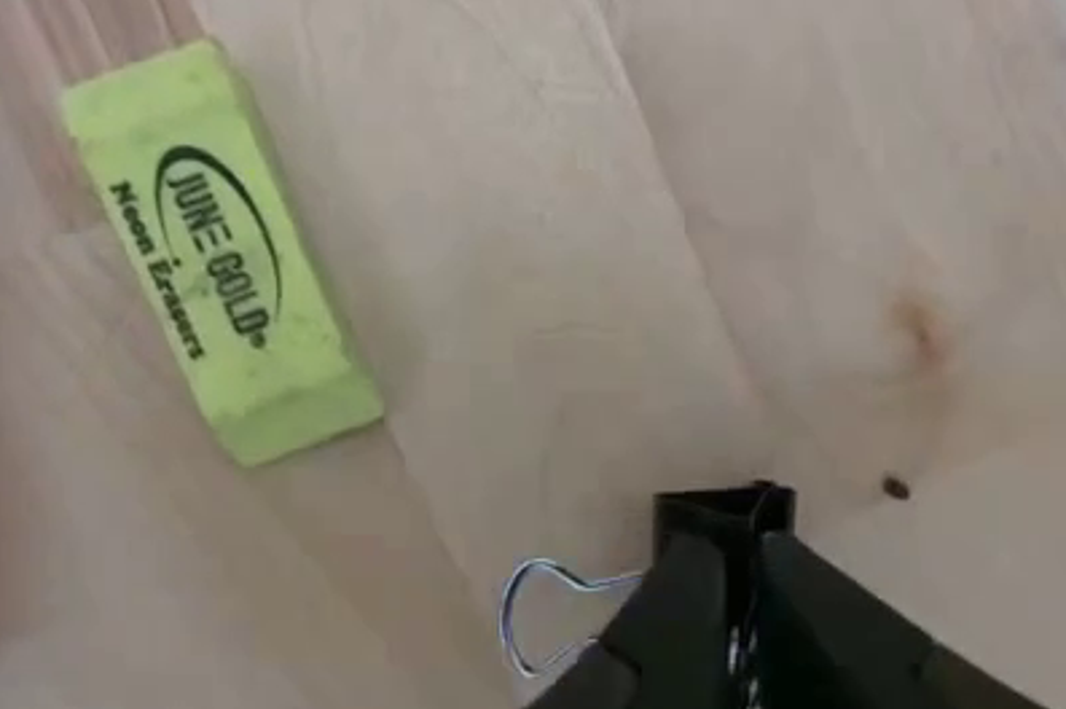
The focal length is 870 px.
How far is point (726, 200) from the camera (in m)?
0.115
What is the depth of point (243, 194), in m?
0.103
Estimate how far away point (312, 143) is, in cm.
10.8
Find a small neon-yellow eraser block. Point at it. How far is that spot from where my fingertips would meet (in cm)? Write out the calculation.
Where the fingertips would meet: pixel (728, 569), depth ≈ 10.9 cm
Small neon-yellow eraser block: pixel (162, 122), depth ≈ 10.4 cm
Ahead = object depth − fingertip depth = 10.4 − 10.9 = -0.5 cm
Right of the fingertips ≈ -6.9 cm
Down from the fingertips ≈ -5.5 cm
Straight-line distance = √(ahead² + right² + down²) = √((-0.5)² + (-6.9)² + (-5.5)²) = 8.8 cm
